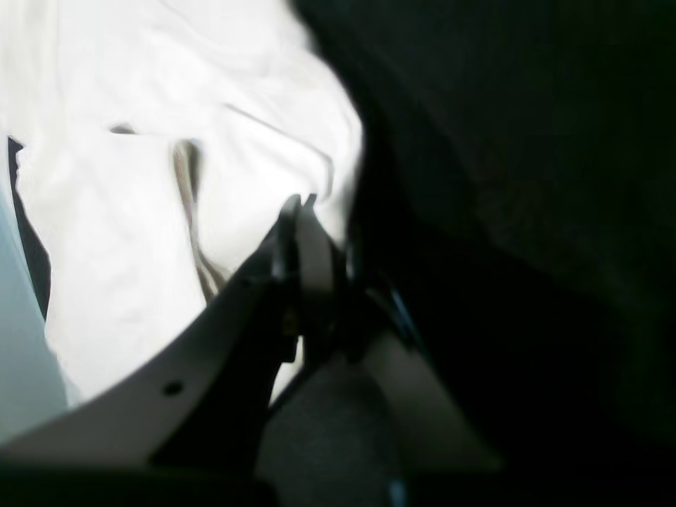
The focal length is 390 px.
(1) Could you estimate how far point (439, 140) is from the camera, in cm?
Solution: 9.8
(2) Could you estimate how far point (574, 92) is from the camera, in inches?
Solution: 3.0
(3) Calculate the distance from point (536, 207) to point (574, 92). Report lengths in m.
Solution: 0.024
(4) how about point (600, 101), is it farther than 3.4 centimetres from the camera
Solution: Yes
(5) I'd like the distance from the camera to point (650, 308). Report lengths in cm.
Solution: 7.6
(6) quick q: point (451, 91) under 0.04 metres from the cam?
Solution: No
